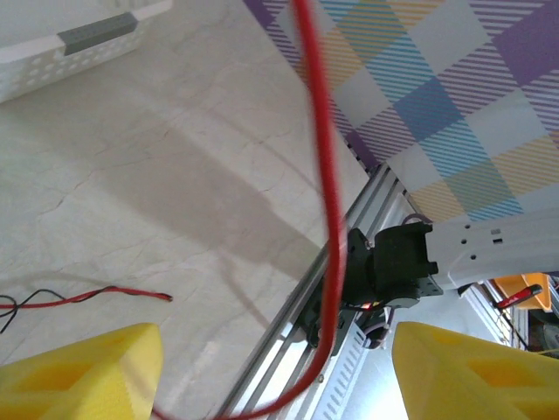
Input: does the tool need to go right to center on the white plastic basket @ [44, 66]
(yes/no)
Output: no
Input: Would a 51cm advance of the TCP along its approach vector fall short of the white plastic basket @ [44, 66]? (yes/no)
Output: no
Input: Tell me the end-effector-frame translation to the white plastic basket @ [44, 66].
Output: 19.6cm to the left / 5.7cm up / 24.6cm forward
